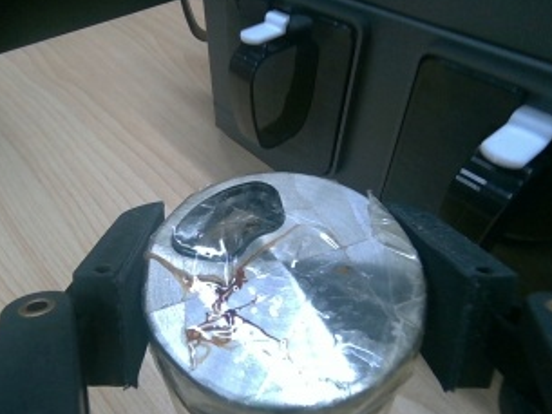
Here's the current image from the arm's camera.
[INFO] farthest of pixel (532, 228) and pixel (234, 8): pixel (234, 8)
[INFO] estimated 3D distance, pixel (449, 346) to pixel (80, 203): 0.23m
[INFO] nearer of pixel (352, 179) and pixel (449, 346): pixel (449, 346)
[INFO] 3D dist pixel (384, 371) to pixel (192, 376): 0.03m
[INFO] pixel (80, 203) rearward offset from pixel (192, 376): 0.18m
